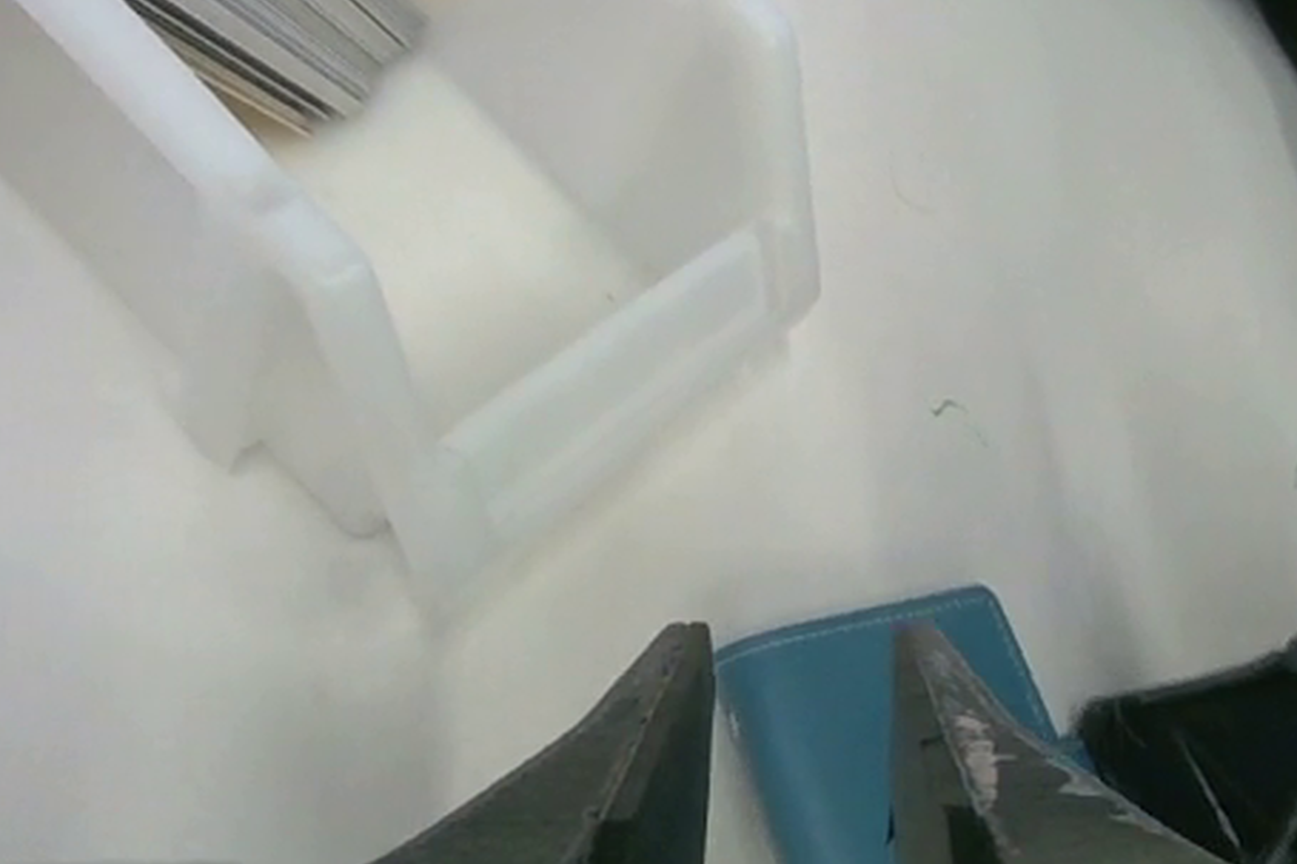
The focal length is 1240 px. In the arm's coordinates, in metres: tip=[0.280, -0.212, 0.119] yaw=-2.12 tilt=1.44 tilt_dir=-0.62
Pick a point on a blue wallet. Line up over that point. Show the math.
Blue wallet: pixel (802, 677)
Where the gripper would land: (547, 860)
Gap right in the picture ≈ 0.046 m
Gap up in the picture ≈ 0.038 m
Picture right, in the arm's axes = (cos(yaw), sin(yaw)) = (cos(-2.12), sin(-2.12)) = (-0.522, -0.853)
Picture up, in the arm's axes = (-sin(yaw), cos(yaw)) = (0.853, -0.522)
Move = gap right * picture right + gap up * picture up = 0.046 * (-0.522, -0.853) + 0.038 * (0.853, -0.522) = (0.008, -0.059) m
Goal = tip + move = (0.280, -0.212) + (0.008, -0.059) = (0.288, -0.271) m
Length of the move = sqrt(0.008^2 + (-0.059)^2) = 0.060 m
Lined up to begin with (within 0.02 m)? 0.060 >= 0.02, so no
